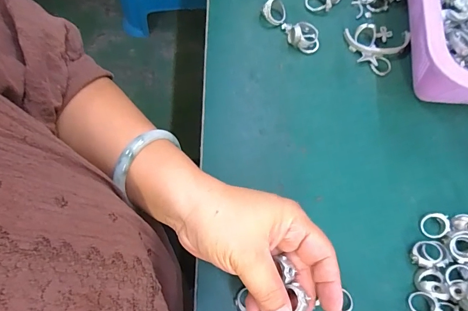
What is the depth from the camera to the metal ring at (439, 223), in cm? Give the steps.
Edge pixels: (419, 226), (450, 226)
True size parallel to the image plane ≈ 2.7 cm
Apparent size = 450 − 419 = 31 px
Focal length ≈ 340 px
Depth = focal length × true size / apparent size = 340 × 2.7 / 31 = 29.6 cm
